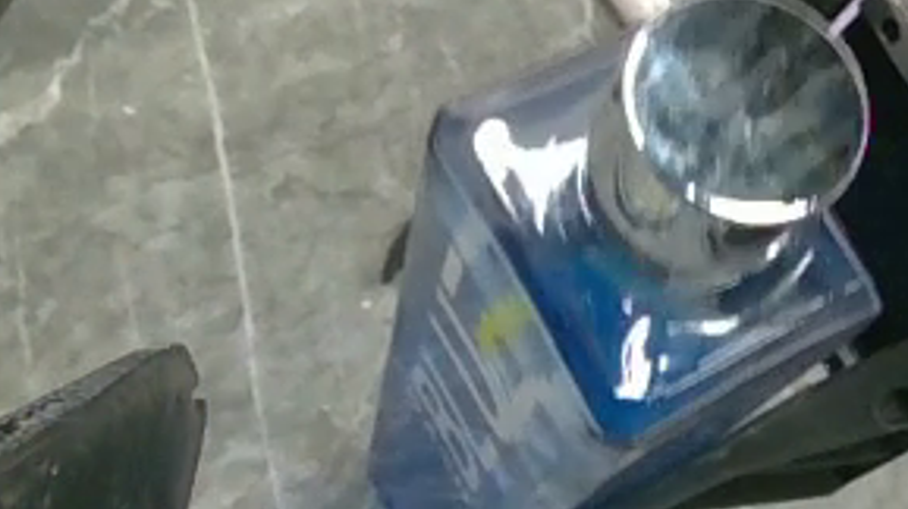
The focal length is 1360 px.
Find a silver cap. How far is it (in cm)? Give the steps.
Pixel: (730, 117)
Edges: (611, 222), (832, 35)
Span in pixels = sqrt((832 - 611)^2 + (222 - 35)^2) = 289 px
Actual span: about 3.9 cm
Depth = focal length * actual span / span in pixels = 1360 * 3.9 / 289 = 18.4 cm
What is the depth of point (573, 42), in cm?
66.7
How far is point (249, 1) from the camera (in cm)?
53.4
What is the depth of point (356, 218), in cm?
51.5
